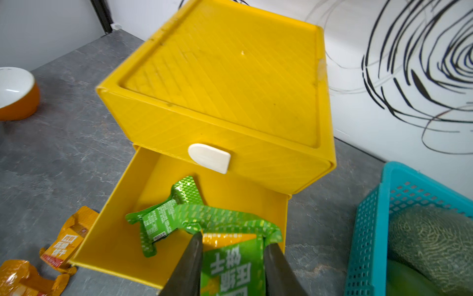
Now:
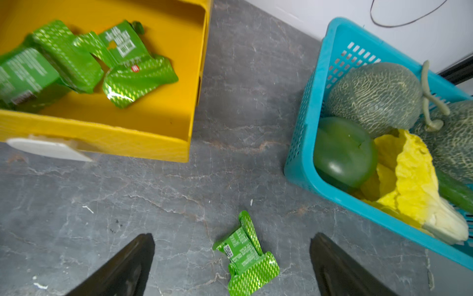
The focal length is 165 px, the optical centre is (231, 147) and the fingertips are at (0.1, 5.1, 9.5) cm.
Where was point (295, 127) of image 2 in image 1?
[350, 252]
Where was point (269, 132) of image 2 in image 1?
[323, 254]
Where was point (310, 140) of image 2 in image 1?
out of view
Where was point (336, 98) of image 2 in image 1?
[397, 236]
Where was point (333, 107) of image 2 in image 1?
[394, 244]
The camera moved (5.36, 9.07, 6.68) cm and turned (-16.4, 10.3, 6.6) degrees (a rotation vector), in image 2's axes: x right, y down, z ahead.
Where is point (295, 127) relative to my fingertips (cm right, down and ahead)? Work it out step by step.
Match in image 1: (350, 252)
Lens distortion: small, but non-square pixels can throw off triangulation
Estimated depth ≈ 29.1 cm
Right of the camera ≈ 11.2 cm
Down from the camera ≈ -3.3 cm
From the fingertips = (right, down, depth) − fingertips = (11.2, -3.3, 29.1) − (0.1, 5.1, 9.5) = (11.1, -8.4, 19.6) cm
Between the fingers? no
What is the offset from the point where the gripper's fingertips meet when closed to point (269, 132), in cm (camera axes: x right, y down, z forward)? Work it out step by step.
Match in image 1: (323, 254)
Lens distortion: small, but non-square pixels can throw off triangulation
Estimated depth ≈ 28.8 cm
Right of the camera ≈ 6.5 cm
Down from the camera ≈ -2.4 cm
From the fingertips = (right, down, depth) − fingertips = (6.5, -2.4, 28.8) − (0.1, 5.1, 9.5) = (6.4, -7.5, 19.3) cm
Between the fingers? no
